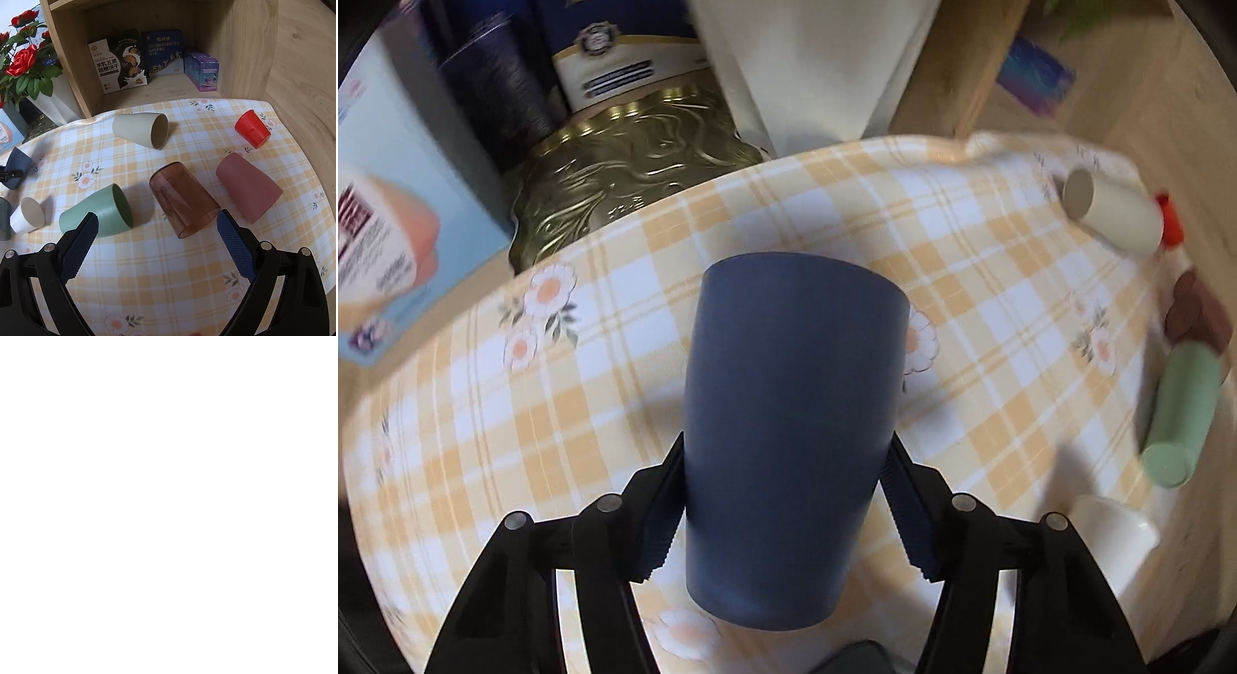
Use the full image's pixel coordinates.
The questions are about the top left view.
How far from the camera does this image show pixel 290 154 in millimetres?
303

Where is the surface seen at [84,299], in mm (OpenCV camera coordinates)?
(-126, 207, 161)

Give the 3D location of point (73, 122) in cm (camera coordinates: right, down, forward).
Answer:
(-27.0, -13.4, 38.8)

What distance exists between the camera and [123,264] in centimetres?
20.0

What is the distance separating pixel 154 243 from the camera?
21.9 centimetres

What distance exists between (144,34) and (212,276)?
70.1cm

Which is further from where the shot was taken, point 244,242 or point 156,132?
point 156,132

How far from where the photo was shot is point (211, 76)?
1.473 ft

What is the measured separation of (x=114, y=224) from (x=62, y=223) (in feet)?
0.283

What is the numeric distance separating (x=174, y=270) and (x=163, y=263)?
0.018 m

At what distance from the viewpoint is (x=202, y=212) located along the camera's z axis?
176 mm

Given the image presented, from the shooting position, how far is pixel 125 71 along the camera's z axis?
0.481 meters

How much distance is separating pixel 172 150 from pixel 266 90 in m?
0.382

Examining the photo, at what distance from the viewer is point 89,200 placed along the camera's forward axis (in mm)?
195

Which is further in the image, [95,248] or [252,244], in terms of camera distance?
[95,248]

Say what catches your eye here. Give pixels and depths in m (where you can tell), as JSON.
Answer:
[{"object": "wooden shelf", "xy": [158, 85], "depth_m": 0.537}, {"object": "brown see-through cup", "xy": [182, 199]}, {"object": "white vase", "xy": [55, 103], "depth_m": 0.321}, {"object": "green cup", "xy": [103, 204], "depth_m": 0.186}]

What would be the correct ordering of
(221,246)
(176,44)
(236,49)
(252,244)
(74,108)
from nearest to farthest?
(252,244), (221,246), (236,49), (74,108), (176,44)

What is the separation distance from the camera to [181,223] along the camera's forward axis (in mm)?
181
